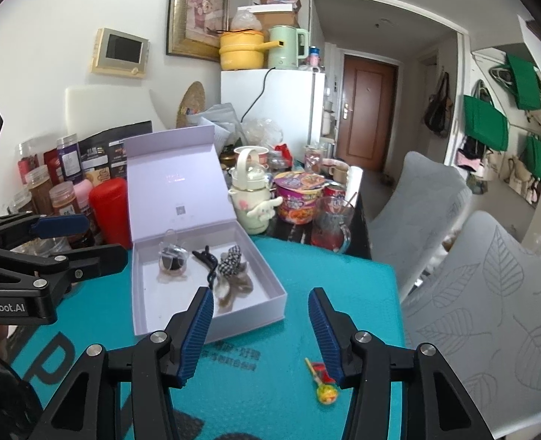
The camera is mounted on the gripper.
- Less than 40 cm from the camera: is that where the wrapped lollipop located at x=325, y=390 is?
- Yes
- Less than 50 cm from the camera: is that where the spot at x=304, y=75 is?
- No
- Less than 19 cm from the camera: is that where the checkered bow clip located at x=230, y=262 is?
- No
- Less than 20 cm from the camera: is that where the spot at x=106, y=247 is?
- Yes
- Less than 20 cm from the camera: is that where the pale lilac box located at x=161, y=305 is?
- No
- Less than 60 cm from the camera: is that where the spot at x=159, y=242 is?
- Yes
